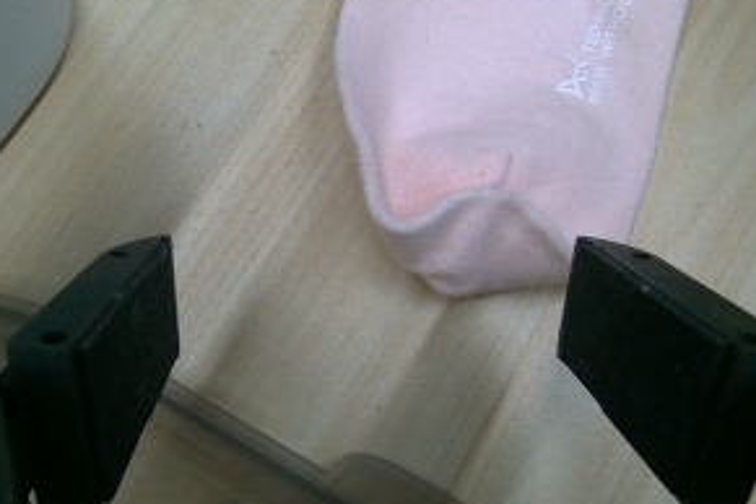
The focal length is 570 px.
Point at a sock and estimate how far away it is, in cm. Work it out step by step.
Location: (507, 105)
Edges: (349, 128), (658, 128)
Size in the image = 658 - 349 = 309 px
Actual size ~ 7.5 cm
Distance from the camera = focal length * actual size / size in the image = 570 * 7.5 / 309 = 13.8 cm
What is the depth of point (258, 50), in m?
0.135
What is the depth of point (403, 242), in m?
0.123
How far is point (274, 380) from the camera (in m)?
0.118
